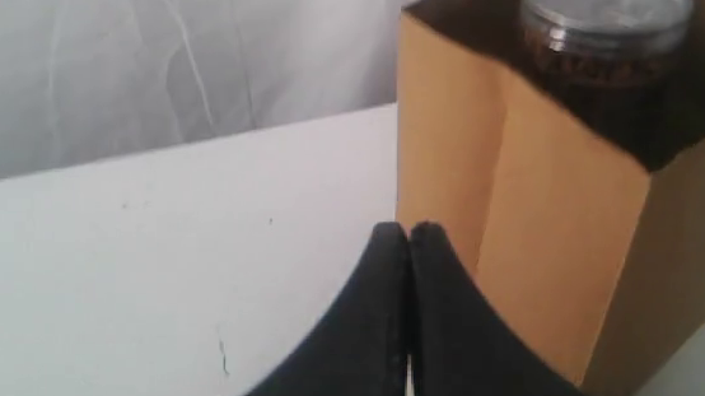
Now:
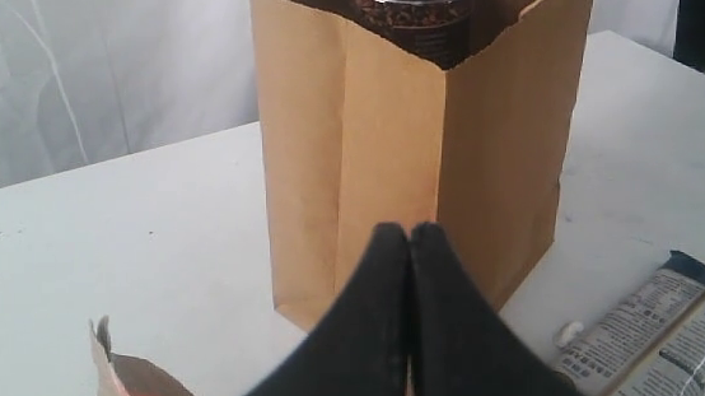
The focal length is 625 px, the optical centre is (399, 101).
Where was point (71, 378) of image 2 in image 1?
[180, 383]
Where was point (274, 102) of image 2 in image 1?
[413, 142]
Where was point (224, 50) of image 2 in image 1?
[351, 27]
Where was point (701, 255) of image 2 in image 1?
out of view
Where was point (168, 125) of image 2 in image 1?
[289, 98]
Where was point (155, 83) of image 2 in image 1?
[280, 56]
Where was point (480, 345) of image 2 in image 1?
on the gripper
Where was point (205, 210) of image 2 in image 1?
[321, 206]
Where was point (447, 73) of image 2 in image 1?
[653, 176]
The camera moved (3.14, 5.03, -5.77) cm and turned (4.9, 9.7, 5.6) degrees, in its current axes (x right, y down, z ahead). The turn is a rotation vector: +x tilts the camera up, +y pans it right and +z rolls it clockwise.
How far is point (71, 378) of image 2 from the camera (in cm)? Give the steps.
In image 1: (180, 383)
Lens distortion: small
With the camera's turn undone = (180, 383) rotated by (-4.9, -9.7, -5.6) degrees = (75, 504)
Parallax in y = 504 − 378 = 126 px
Pixels from centre = 504 − 101 = 403 px
Depth = (focal length × move down − pixels from centre × move ahead) / parallax = (625 × 5.03 − 403 × (-5.77)) / 126 = (3143.75 − (-2325.31)) / 126 = 5469.06 / 126 = 43.4 cm
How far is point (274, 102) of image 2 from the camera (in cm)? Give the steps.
In image 1: (413, 142)
Lens distortion: small
With the camera's turn undone = (413, 142) rotated by (-4.9, -9.7, -5.6) degrees = (313, 200)
Parallax in y = 200 − 102 = 98 px
Pixels from centre = 200 − 101 = 99 px
Depth = (focal length × move down − pixels from centre × move ahead) / parallax = (625 × 5.03 − 99 × (-5.77)) / 98 = (3143.75 − (-571.23)) / 98 = 3714.98 / 98 = 37.9 cm
